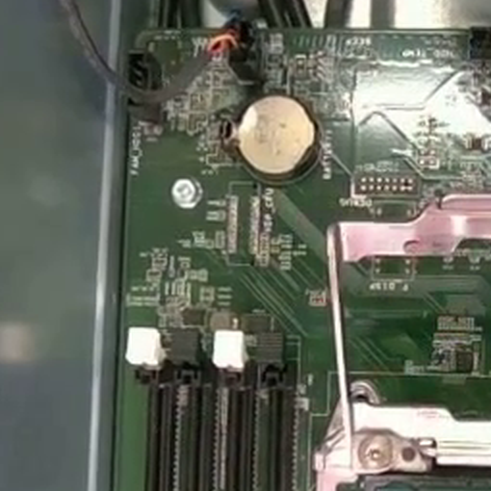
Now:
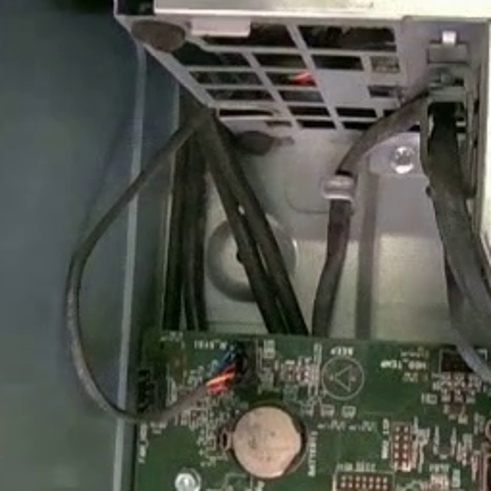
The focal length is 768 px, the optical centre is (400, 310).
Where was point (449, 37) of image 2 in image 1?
out of view
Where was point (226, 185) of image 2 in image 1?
out of view
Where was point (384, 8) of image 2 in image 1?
out of view
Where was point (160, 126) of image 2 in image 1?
out of view
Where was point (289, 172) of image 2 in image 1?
out of view
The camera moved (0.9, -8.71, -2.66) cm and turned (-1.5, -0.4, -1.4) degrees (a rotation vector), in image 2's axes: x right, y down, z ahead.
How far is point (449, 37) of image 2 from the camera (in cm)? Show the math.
Match in image 1: out of view, so can't triangulate
Depth by eye ≈ 15.2 cm
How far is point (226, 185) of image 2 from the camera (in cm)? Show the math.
Match in image 1: out of view, so can't triangulate
Depth by eye ≈ 23.3 cm
